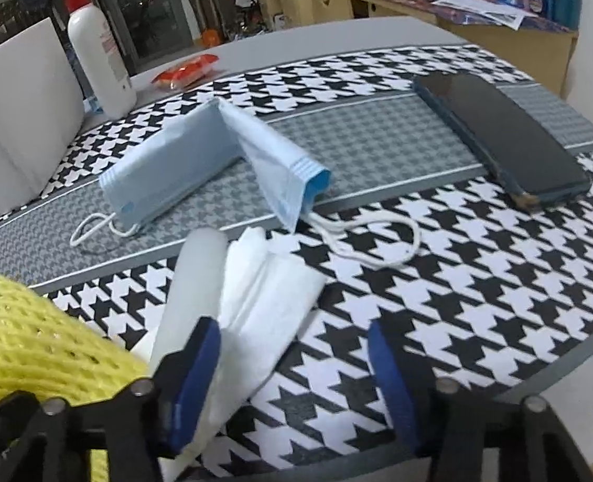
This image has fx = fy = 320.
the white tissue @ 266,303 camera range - 0.134 m.
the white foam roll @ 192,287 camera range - 0.136 m.
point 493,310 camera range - 0.123 m.
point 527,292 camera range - 0.124 m.
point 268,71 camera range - 0.319 m.
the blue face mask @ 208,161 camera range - 0.196 m.
